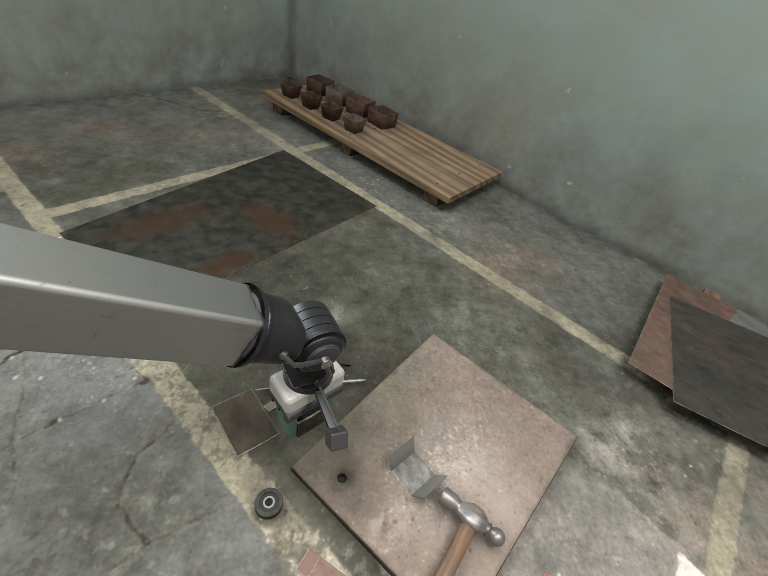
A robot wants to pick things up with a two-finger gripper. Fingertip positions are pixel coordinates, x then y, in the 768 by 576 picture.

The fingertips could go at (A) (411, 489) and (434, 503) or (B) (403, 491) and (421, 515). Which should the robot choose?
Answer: A

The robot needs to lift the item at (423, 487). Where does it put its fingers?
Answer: [[420, 480], [436, 499]]

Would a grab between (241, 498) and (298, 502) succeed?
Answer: Yes

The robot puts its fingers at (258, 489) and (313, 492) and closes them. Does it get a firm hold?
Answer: No

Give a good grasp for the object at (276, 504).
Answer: [[247, 509], [290, 501]]

